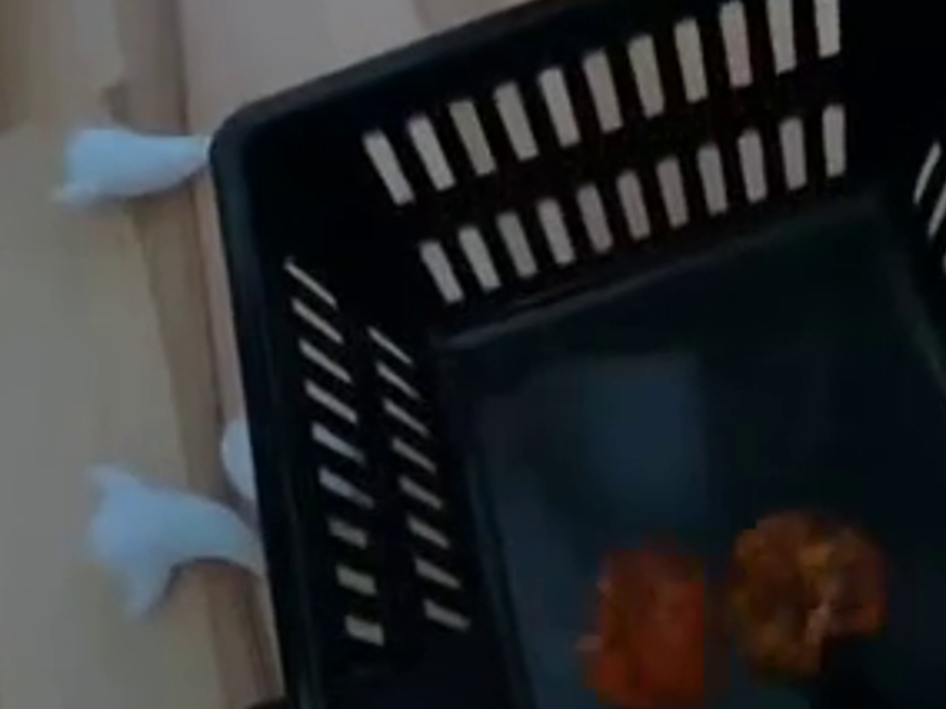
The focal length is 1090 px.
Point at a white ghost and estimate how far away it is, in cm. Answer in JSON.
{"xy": [161, 527], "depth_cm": 19.4}
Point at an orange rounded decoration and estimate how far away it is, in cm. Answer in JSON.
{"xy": [804, 570], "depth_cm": 16.2}
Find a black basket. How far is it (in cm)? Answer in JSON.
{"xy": [717, 251], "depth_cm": 19.5}
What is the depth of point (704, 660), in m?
0.169
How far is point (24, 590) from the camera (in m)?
0.205
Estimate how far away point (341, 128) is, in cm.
16.1
